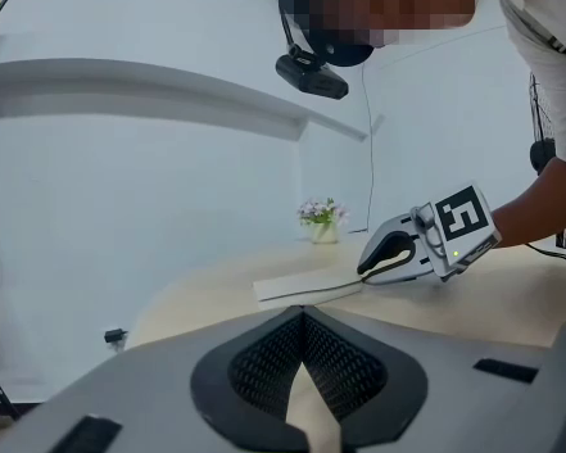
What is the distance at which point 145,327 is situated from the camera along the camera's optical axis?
0.217 meters

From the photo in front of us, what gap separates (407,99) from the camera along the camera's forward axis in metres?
1.137

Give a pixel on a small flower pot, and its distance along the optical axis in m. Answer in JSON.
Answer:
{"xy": [322, 218], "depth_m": 0.669}

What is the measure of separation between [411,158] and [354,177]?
0.463 metres

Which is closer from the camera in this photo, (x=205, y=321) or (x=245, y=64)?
(x=205, y=321)

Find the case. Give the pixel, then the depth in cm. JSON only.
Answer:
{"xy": [297, 289], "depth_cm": 27.6}

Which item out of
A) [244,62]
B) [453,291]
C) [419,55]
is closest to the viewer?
[453,291]

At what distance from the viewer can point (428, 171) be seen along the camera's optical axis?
3.745 ft

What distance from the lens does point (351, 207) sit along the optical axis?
55.55 inches

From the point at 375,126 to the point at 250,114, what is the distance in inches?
41.48

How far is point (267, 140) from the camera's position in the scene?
106.0cm

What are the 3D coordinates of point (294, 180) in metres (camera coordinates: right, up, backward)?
(0.071, 0.292, -1.195)

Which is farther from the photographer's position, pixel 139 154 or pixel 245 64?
pixel 245 64

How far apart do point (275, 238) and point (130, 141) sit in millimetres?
859

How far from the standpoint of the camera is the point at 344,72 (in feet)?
4.172

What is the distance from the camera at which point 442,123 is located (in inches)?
39.18

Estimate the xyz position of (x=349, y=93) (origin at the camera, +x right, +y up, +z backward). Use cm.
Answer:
(53.6, 109.0, -131.1)

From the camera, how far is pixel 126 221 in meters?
0.676

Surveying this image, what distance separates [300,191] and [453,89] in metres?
1.348
